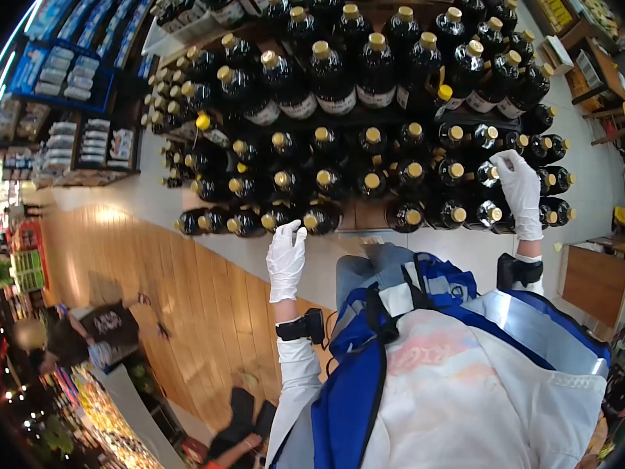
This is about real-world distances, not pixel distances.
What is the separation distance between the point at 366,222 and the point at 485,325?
641 mm

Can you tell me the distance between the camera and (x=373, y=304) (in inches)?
18.57

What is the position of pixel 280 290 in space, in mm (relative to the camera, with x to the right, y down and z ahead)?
(-60, 106, 441)

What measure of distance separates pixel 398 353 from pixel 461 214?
41.2 cm

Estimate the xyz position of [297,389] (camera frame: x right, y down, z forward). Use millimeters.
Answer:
(-29, 274, 360)

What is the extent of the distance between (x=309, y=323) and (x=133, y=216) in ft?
7.797

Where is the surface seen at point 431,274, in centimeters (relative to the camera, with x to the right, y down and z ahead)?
(25.1, 8.6, 46.1)

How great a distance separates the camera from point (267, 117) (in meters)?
0.604

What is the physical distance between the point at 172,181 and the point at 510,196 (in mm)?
1015

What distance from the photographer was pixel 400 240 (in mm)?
1421

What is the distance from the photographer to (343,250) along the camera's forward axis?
146.7cm

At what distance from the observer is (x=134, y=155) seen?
1.807 m

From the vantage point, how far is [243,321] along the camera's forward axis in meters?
1.749

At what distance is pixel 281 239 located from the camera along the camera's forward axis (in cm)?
48.0

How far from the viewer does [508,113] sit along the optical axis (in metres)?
0.483

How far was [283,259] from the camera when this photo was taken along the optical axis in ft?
1.519
